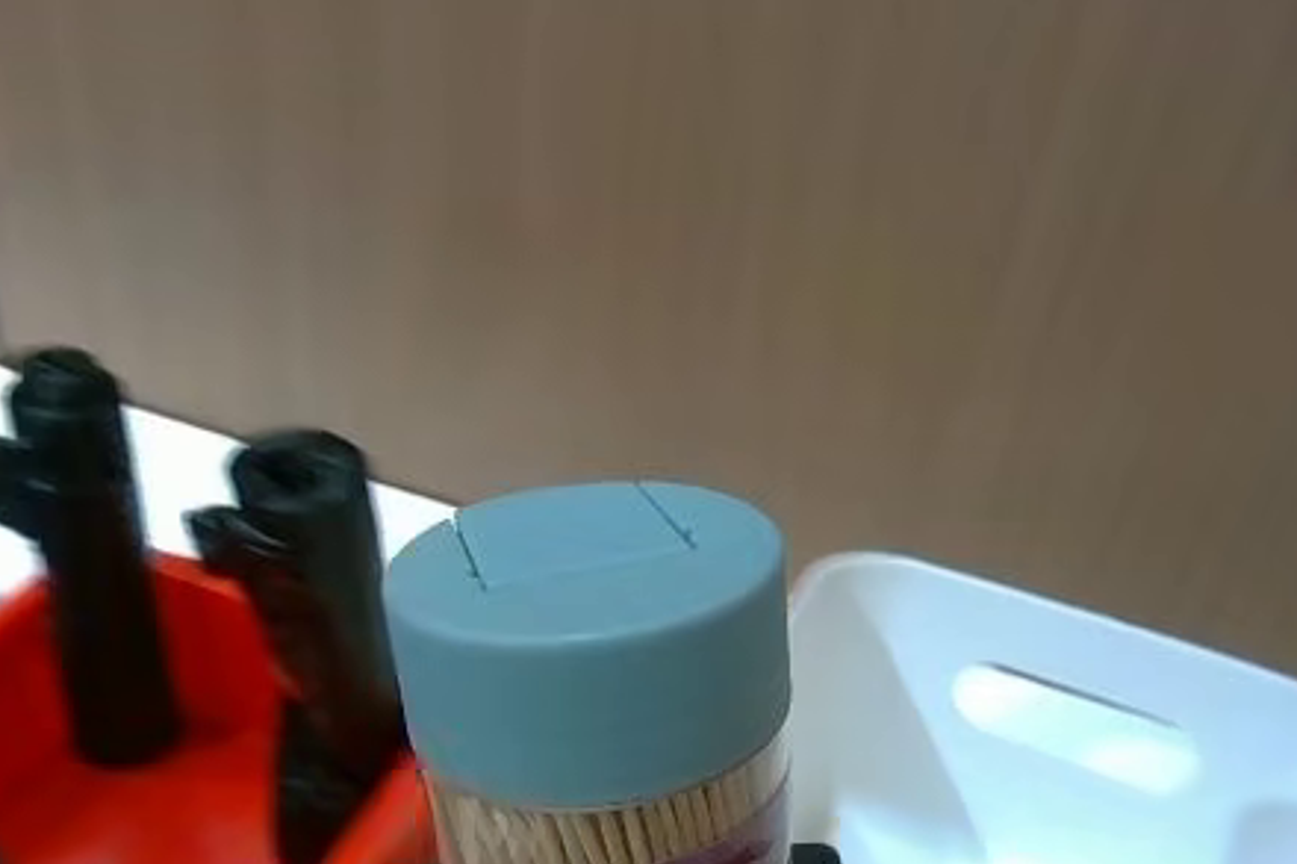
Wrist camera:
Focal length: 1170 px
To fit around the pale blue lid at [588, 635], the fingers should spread 42 millimeters.
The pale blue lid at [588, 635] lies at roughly 113 millimeters from the camera.
